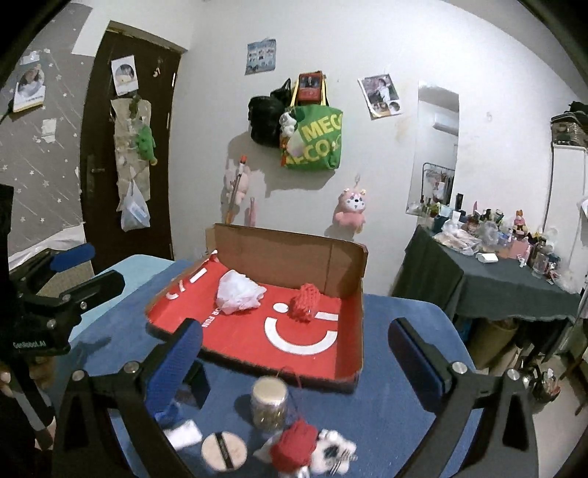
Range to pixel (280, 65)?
In this image, the depth of pixel (280, 65) is roughly 41.3 inches.

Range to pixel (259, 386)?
In this image, the depth of pixel (259, 386) is roughly 8.3 inches.

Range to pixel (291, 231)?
In this image, the depth of pixel (291, 231) is roughly 57.4 inches.

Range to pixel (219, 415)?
In this image, the depth of pixel (219, 415) is roughly 9.0 inches.

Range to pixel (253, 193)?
In this image, the depth of pixel (253, 193) is roughly 55.9 inches.

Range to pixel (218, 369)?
In this image, the depth of pixel (218, 369) is roughly 11.8 inches.

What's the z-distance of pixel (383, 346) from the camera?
Relative to the camera, pixel (383, 346) sits at a depth of 14.6 inches.

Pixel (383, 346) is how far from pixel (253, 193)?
The Euclidean distance from pixel (253, 193) to pixel (383, 346) measures 50.0 inches.

